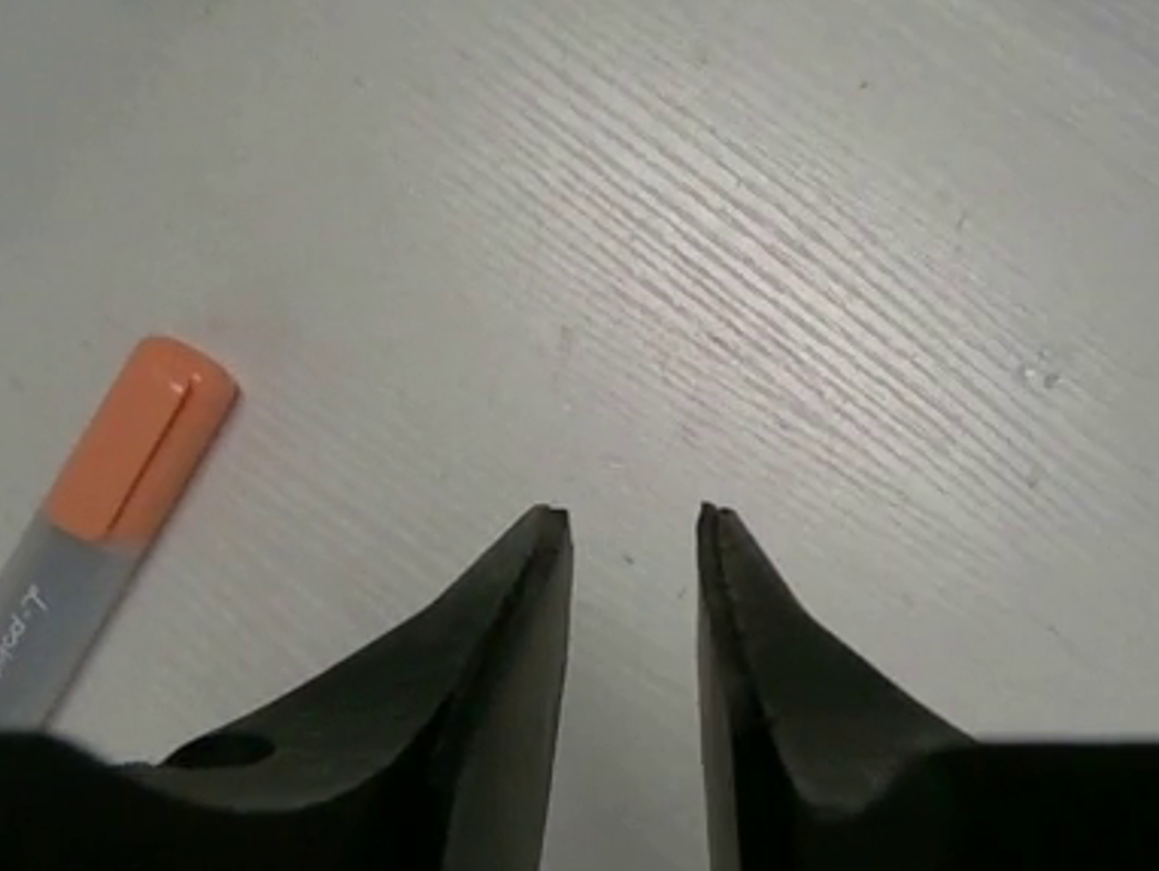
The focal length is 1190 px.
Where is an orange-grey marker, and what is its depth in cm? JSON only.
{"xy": [71, 559], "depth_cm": 25.3}
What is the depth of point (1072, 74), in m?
0.272
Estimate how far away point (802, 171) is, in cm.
27.1
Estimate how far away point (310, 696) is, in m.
0.089
